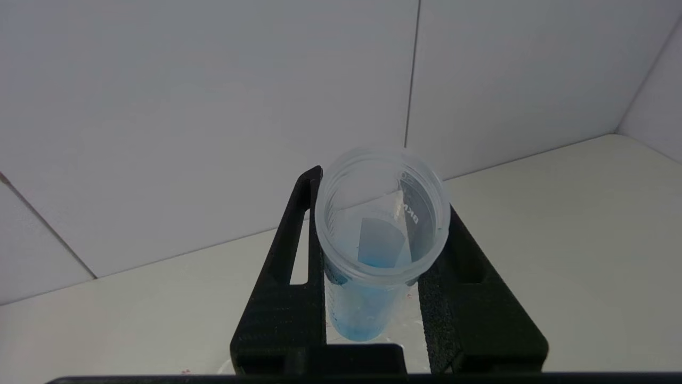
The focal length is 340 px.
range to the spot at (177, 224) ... 15.5 inches
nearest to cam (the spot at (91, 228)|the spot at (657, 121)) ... The spot at (91, 228)
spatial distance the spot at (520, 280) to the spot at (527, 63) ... 9.9 inches
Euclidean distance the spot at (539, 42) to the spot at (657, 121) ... 10.5 inches
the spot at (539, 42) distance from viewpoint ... 15.4 inches
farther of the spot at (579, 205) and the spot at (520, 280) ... The spot at (579, 205)
